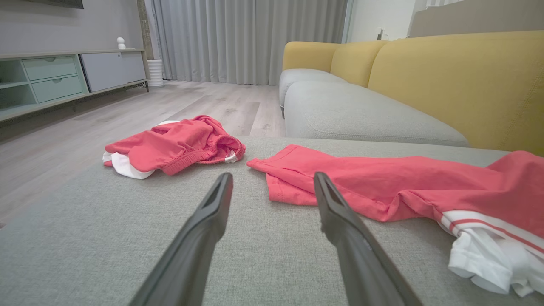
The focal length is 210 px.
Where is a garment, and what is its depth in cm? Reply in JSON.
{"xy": [184, 143], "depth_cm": 30.0}
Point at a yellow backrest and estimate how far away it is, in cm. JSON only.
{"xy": [467, 77], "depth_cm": 73.5}
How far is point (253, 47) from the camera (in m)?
3.422
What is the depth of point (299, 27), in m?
3.315
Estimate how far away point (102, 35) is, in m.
2.240
